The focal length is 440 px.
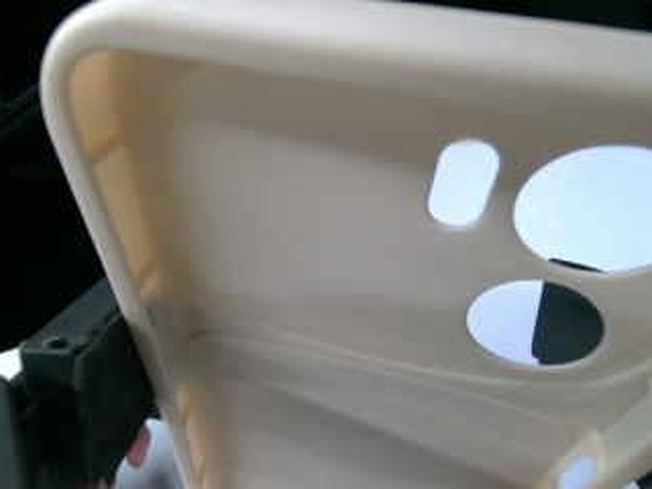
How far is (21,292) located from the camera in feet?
3.204

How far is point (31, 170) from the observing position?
90.7 cm

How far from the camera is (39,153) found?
90.0 centimetres

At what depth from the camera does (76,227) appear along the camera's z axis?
39.46 inches
